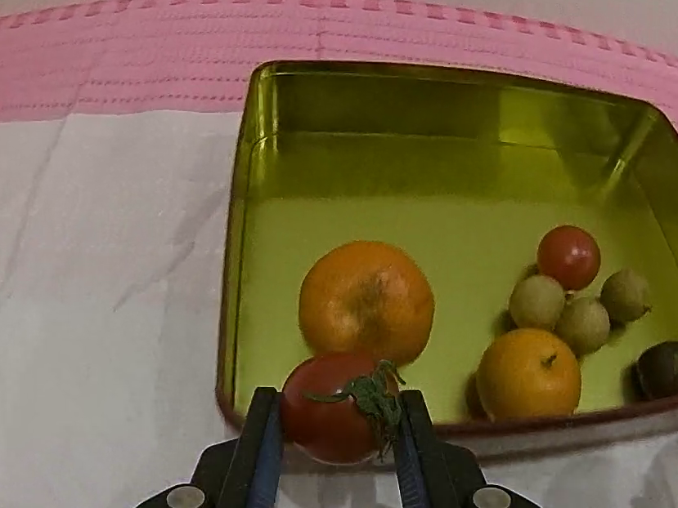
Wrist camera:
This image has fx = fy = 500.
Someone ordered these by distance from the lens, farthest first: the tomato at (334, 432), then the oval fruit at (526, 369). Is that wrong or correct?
wrong

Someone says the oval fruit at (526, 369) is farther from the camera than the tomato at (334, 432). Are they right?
yes

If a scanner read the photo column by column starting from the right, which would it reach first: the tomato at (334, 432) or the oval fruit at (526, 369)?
the oval fruit

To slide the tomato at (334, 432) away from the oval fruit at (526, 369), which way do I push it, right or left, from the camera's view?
left

